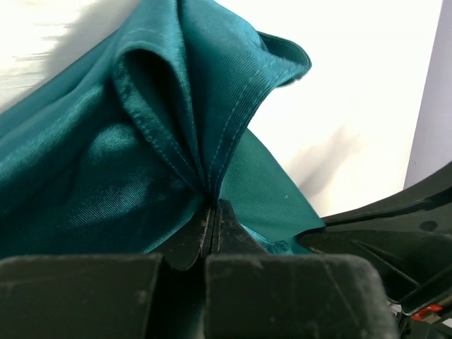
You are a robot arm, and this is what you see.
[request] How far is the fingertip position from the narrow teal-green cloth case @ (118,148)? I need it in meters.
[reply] around 0.060 m
